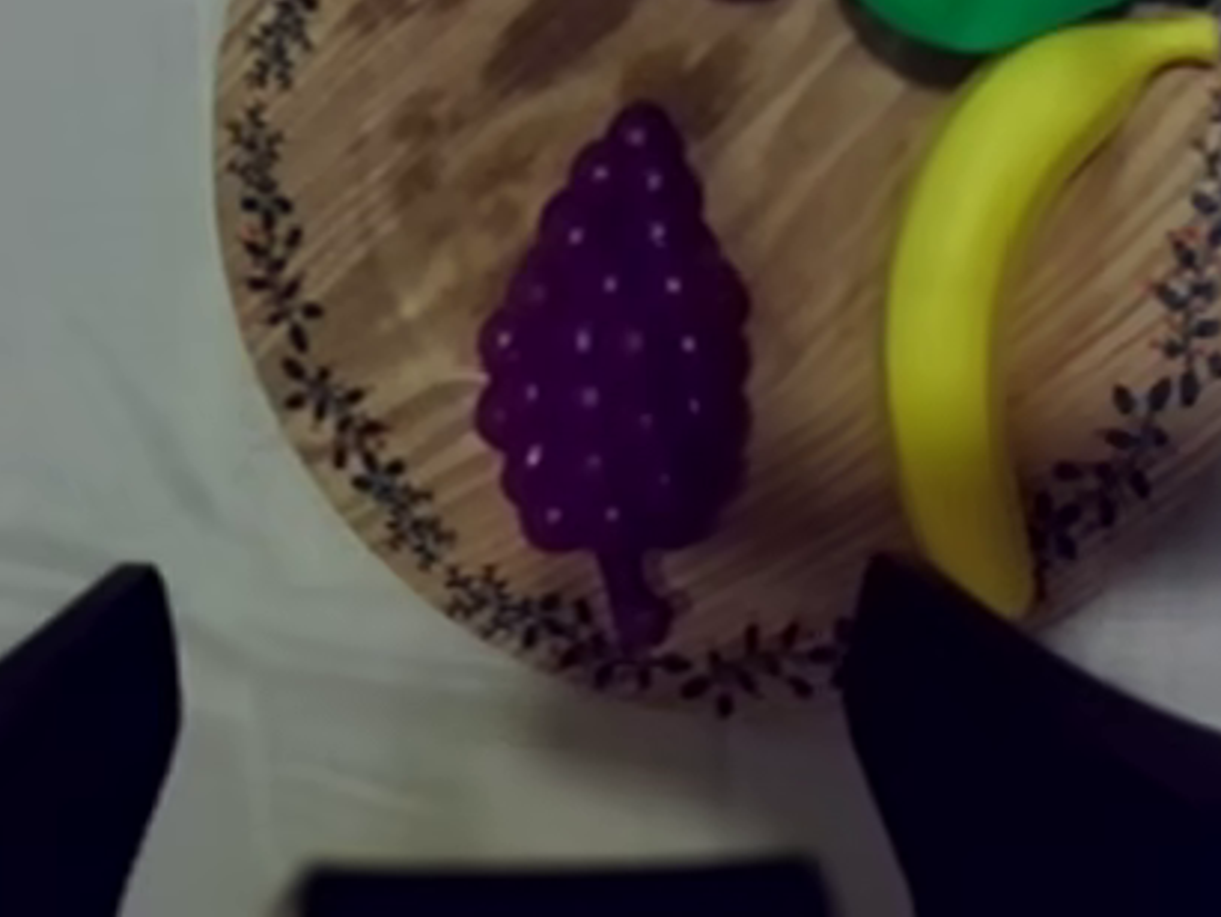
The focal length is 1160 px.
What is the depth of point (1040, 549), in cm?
27.9
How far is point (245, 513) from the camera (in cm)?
40.6
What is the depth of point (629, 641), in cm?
31.0
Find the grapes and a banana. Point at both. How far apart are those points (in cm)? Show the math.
Grapes: at (617, 379), depth ≈ 28.3 cm
Banana: at (972, 305), depth ≈ 25.4 cm
Offset in the image plane ≈ 8.4 cm
Depth offset = 28.3 − 25.4 = 2.9 cm
Total distance = √(offset in the image plane² + depth offset²) = √(8.4² + 2.9²) = 8.9 cm
